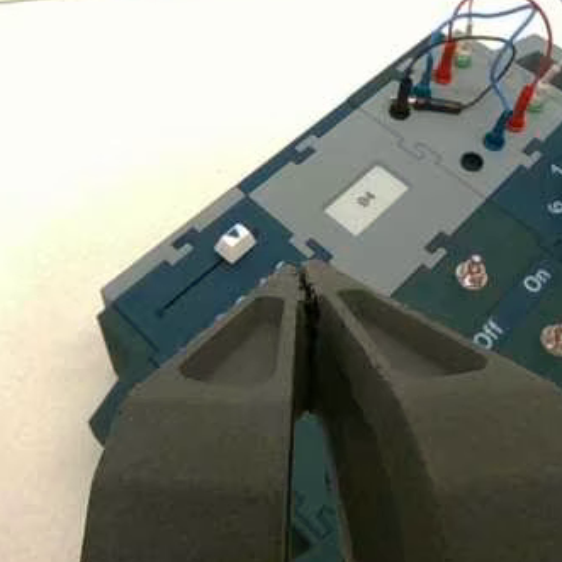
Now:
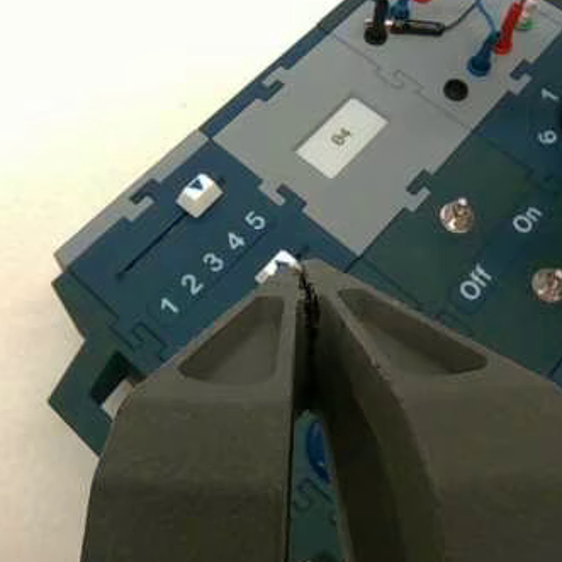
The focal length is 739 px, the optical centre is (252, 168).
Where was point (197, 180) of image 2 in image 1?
[234, 230]
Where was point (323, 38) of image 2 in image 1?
[351, 111]
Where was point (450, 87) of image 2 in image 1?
[467, 159]
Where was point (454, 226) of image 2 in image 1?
[468, 283]
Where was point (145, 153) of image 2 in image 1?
[186, 210]
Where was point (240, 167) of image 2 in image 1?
[273, 221]
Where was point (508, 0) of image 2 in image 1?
[520, 84]
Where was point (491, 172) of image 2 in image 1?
[504, 236]
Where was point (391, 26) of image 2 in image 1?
[414, 103]
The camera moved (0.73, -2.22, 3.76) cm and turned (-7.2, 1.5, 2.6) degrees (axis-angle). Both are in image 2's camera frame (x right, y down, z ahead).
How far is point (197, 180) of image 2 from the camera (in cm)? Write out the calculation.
In image 1: (234, 230)
Lens distortion: small
Without the rotation = (234, 230) rotated by (7.2, -1.5, -2.6) degrees = (215, 138)
Shift in y = 138 − 180 = -42 px
Pixels from centre = 138 − 168 = -30 px
Depth = (focal length × move down − pixels from centre × move ahead) ÷ shift = (739 × (-2.22) − (-30) × 3.76) ÷ (-42) = (-1640.58 − (-112.8)) ÷ (-42) = -1527.78 ÷ (-42) = 36.4 cm
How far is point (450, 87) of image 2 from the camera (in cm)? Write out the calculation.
In image 1: (467, 159)
Lens distortion: small
Without the rotation = (467, 159) rotated by (7.2, -1.5, -2.6) degrees = (446, 57)
Shift in y = 57 − 87 = -30 px
Pixels from centre = 57 − 168 = -111 px
Depth = (focal length × move down − pixels from centre × move ahead) ÷ shift = (739 × (-2.22) − (-111) × 3.76) ÷ (-30) = (-1640.58 − (-417.36)) ÷ (-30) = -1223.22 ÷ (-30) = 40.8 cm
